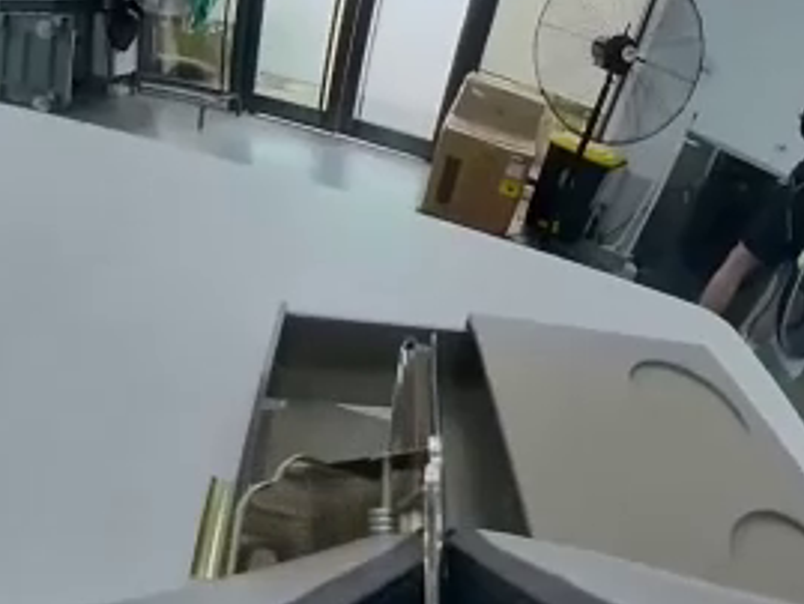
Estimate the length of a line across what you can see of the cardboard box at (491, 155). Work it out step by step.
True span ≈ 47.5 cm
Edges: (438, 142), (531, 165)
Span in pixels = √((531 − 438)² + (165 − 142)²) = 96 px
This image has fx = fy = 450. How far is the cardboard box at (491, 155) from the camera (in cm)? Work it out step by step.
Depth = focal length × true span / span in pixels = 450 × 47.5 / 96 = 222.7 cm
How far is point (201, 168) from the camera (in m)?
0.39
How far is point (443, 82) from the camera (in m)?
2.76
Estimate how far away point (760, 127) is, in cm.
218.8
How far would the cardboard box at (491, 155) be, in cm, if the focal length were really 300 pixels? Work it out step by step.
Depth = focal length × true span / span in pixels = 300 × 47.5 / 96 = 148.4 cm
